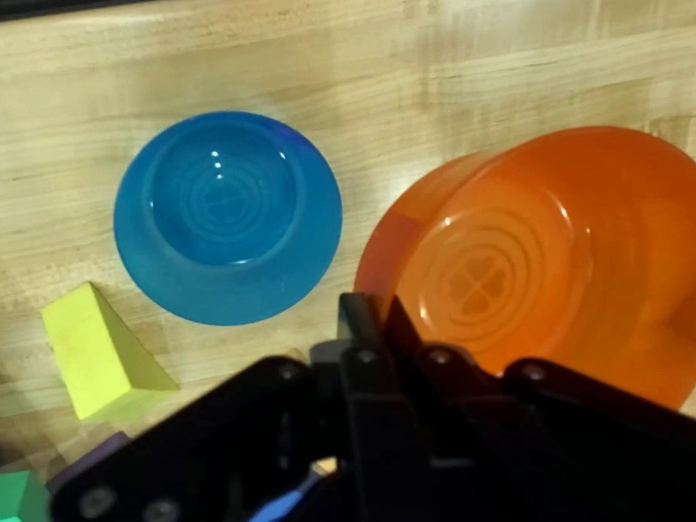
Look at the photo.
Does a 17 centimeters opening suffice to grasp the blue bowl near 226,218 across its width?
yes
The yellow wedge or the orange bowl near 588,249, farther from camera?
the yellow wedge
Camera distance of the blue bowl near 226,218?
33.1 centimeters
I'm curious how wide the yellow wedge is.
5.1 centimeters
How far is the orange bowl near 588,249 away from the yellow wedge near 90,354?
26.3 centimeters
